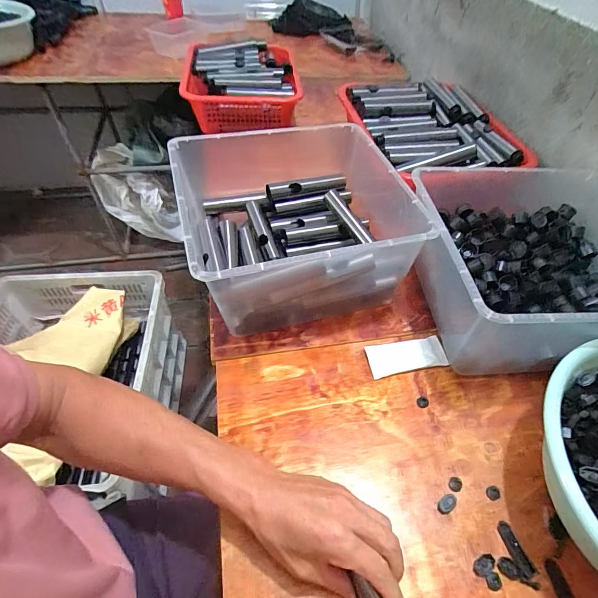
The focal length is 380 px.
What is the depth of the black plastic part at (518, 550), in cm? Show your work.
Endpoints: (499, 521), (531, 577)
True size ≈ 6.4 cm
Size in the image = √((531 − 499)² + (577 − 521)²) = 64 px
Depth = focal length × true size ÷ size in the image = 380 × 6.4 ÷ 64 = 38.0 cm
